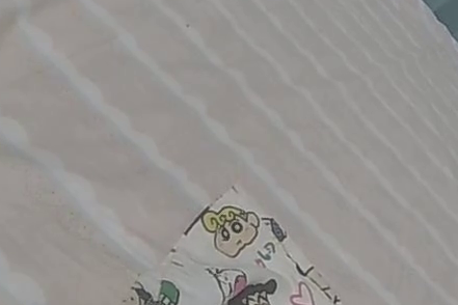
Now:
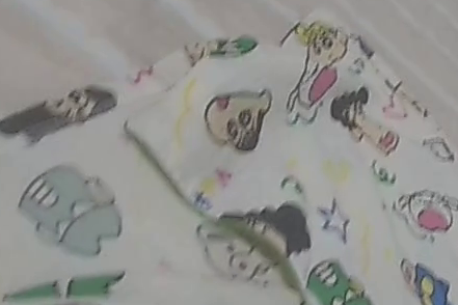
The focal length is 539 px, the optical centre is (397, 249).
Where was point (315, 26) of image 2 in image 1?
[225, 210]
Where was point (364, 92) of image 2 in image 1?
[271, 283]
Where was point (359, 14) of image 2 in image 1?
[279, 185]
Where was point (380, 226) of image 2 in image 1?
out of view
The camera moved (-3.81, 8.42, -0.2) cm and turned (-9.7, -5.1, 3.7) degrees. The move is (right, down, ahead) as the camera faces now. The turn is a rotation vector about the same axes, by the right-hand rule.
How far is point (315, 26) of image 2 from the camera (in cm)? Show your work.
Match in image 1: (225, 210)
Lens distortion: too large to triangulate
Estimated depth ≈ 40.3 cm
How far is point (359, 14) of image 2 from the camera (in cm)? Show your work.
Match in image 1: (279, 185)
Lens distortion: too large to triangulate
Estimated depth ≈ 47.0 cm
